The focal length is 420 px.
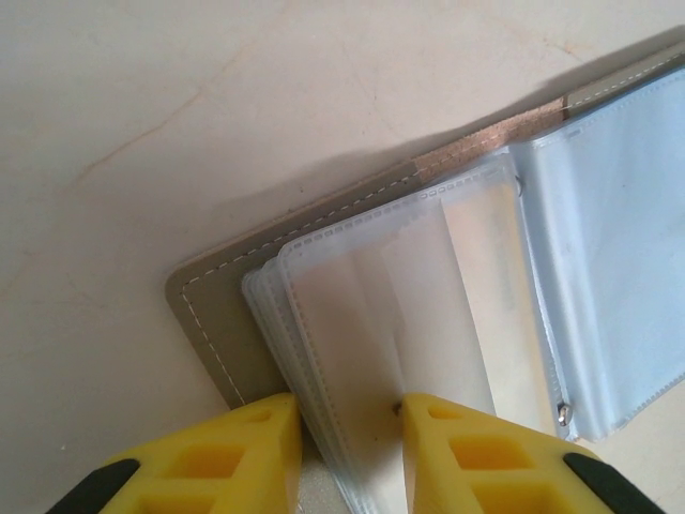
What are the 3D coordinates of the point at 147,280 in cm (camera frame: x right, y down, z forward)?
(-3.7, 0.4, 7.9)

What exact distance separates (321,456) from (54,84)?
0.094 meters

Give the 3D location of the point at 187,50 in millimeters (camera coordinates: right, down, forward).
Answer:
(-28, -37, 75)

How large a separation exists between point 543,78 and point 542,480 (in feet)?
0.300

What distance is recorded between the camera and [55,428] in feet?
0.257

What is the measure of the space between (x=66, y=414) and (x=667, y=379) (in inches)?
6.80

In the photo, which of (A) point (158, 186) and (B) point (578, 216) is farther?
(B) point (578, 216)

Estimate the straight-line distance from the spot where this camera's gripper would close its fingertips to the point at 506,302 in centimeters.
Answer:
4.8

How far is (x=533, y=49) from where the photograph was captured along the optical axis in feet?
0.333

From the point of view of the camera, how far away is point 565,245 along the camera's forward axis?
107 millimetres

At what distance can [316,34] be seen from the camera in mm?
82

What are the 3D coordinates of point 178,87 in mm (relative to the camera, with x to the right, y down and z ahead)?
(-30, -30, 75)

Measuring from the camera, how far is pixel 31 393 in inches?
2.99

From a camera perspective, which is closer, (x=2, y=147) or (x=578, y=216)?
(x=2, y=147)

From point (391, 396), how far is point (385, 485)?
2.3cm

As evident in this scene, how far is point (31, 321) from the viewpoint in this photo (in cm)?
7.4

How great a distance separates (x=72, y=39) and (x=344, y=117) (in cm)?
4.9

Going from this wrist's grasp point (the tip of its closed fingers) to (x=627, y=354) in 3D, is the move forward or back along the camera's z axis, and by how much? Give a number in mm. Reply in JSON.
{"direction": "forward", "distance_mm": 33}

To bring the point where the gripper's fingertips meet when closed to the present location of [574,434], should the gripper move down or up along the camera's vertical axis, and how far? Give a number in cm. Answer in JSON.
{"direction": "down", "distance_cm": 2.0}

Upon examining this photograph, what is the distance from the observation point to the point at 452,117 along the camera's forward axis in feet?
0.318

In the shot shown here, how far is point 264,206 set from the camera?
85 millimetres

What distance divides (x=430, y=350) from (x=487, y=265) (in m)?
0.025

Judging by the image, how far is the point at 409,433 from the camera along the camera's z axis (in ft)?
0.263

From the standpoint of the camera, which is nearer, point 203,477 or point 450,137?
point 203,477

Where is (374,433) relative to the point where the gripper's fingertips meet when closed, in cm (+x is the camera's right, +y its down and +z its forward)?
(0.5, 0.5, 0.2)
